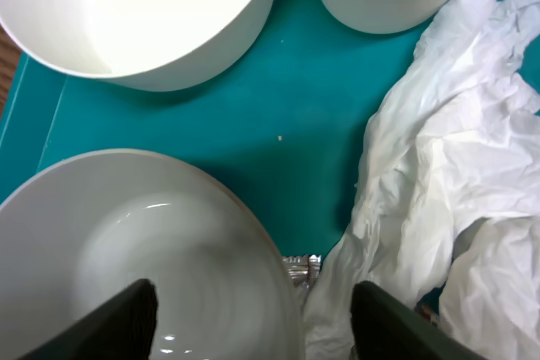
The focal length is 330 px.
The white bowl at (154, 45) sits 12.7 cm from the gripper's fingertips.
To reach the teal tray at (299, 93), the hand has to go right.
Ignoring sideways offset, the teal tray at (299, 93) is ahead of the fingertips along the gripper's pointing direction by 7.6 cm.
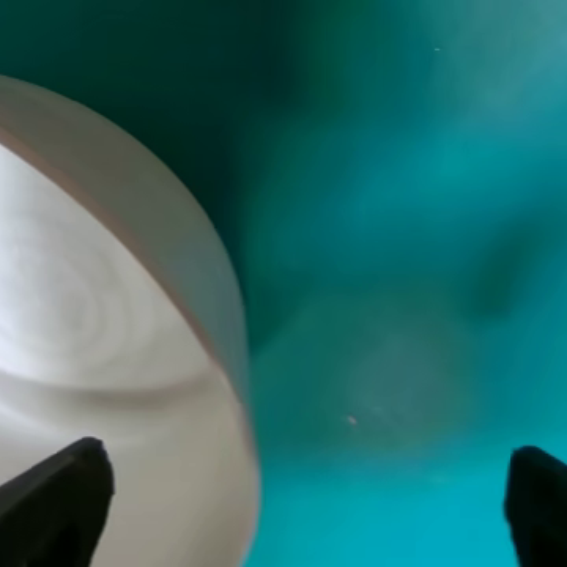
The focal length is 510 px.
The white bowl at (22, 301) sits 7.1 cm from the gripper's fingertips.
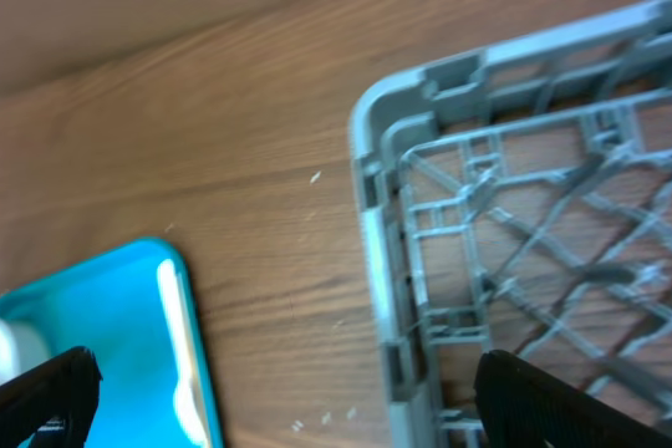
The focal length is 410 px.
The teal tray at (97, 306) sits 37.5 cm from the gripper's fingertips.
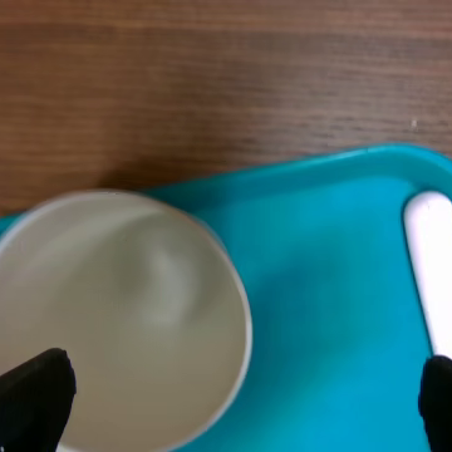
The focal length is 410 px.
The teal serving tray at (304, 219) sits 10.8 cm from the gripper's fingertips.
